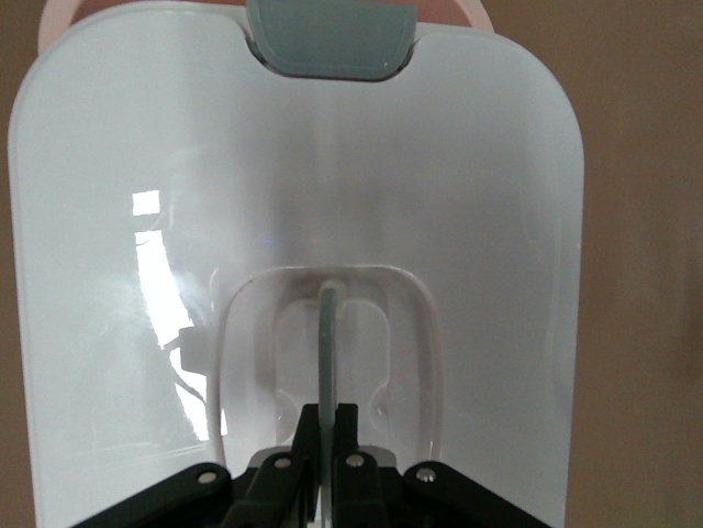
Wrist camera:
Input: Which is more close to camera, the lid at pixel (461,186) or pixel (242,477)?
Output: Pixel (242,477) is in front.
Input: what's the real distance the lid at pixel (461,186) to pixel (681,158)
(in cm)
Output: Roughly 36.4 centimeters.
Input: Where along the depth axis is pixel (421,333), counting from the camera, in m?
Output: Roughly 0.203 meters.
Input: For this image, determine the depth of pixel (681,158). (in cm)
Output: Looks like 41.8 centimeters.
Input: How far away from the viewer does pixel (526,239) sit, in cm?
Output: 19.7 centimeters or so.
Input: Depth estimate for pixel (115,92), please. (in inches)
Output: Roughly 6.4 inches.
